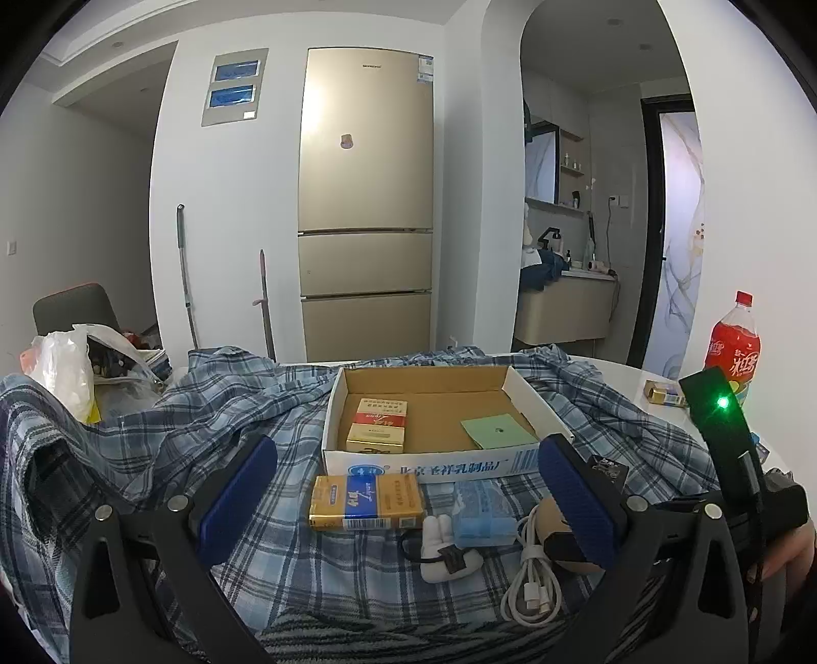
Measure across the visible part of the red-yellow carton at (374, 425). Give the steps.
Physical size ≈ 5.5 cm
Opposite edges: (351, 424), (404, 428)
Size in pixels = √((404 − 351)² + (428 − 424)²) = 53 px
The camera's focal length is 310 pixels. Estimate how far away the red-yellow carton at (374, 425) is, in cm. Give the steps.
Depth = focal length × physical size / size in pixels = 310 × 5.5 / 53 = 32.2 cm
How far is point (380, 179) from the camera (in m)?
1.055
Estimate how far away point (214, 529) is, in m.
0.056
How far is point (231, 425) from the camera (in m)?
0.296
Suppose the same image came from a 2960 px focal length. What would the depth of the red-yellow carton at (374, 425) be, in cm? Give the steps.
Depth = focal length × physical size / size in pixels = 2960 × 5.5 / 53 = 307.2 cm
